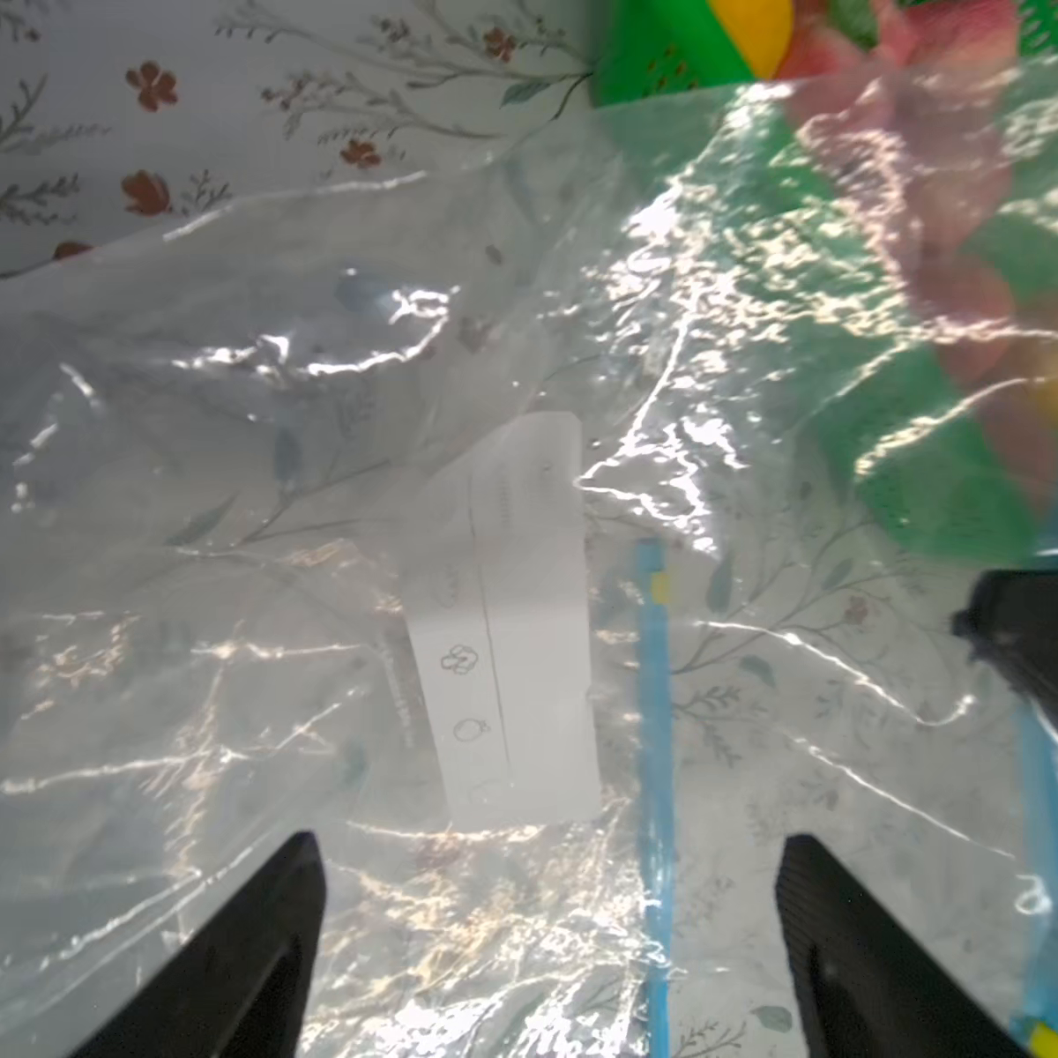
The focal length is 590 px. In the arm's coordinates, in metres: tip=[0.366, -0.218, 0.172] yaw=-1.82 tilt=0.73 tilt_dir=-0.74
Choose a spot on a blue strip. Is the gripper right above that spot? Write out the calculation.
Blue strip: at (648, 556)
Where the gripper would land: (410, 726)
Gap right in the picture ≈ 0.106 m
Gap up in the picture ≈ 0.066 m
Picture right, in the arm's axes = (cos(yaw), sin(yaw)) = (cos(-1.82), sin(-1.82)) = (-0.247, -0.969)
Picture up, in the arm's axes = (-sin(yaw), cos(yaw)) = (0.969, -0.247)
Move = gap right * picture right + gap up * picture up = 0.106 * (-0.247, -0.969) + 0.066 * (0.969, -0.247) = (0.038, -0.119) m
Goal = tip + move = (0.366, -0.218) + (0.038, -0.119) = (0.404, -0.337) m
Distance to move = sqrt(0.038^2 + (-0.119)^2) = 0.125 m
Lined up (within 0.02 m)? 0.125 >= 0.02, so no
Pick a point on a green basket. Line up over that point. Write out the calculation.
Green basket: at (666, 34)
Where the gripper would land: (410, 726)
Gap right in the picture ≈ 0.067 m
Gap up in the picture ≈ 0.232 m
Picture right, in the arm's axes = (cos(yaw), sin(yaw)) = (cos(-1.82), sin(-1.82)) = (-0.247, -0.969)
Picture up, in the arm's axes = (-sin(yaw), cos(yaw)) = (0.969, -0.247)
Move = gap right * picture right + gap up * picture up = 0.067 * (-0.247, -0.969) + 0.232 * (0.969, -0.247) = (0.208, -0.122) m
Goal = tip + move = (0.366, -0.218) + (0.208, -0.122) = (0.574, -0.340) m
Distance to move = sqrt(0.208^2 + (-0.122)^2) = 0.241 m
Lined up before the move (within 0.02 m)? 0.241 >= 0.02, so no
